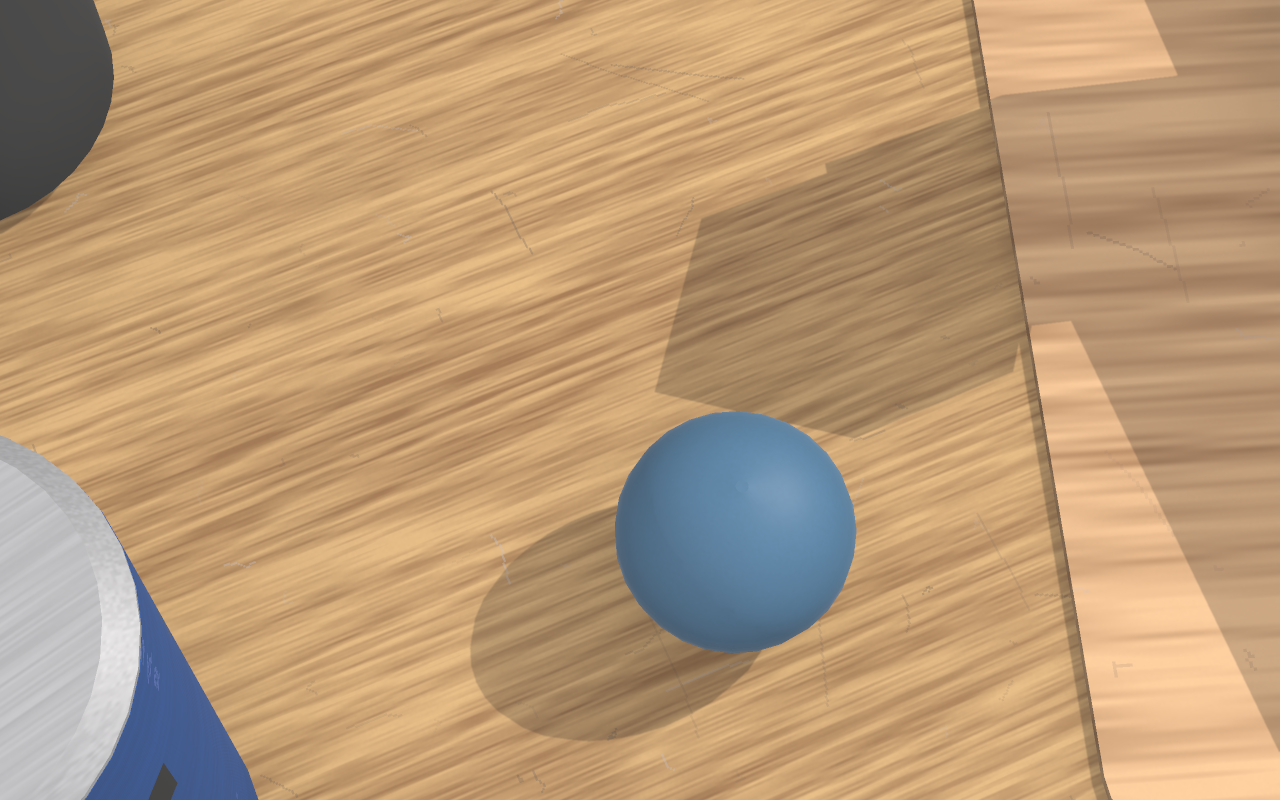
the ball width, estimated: 4 centimetres.
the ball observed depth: 37 centimetres.
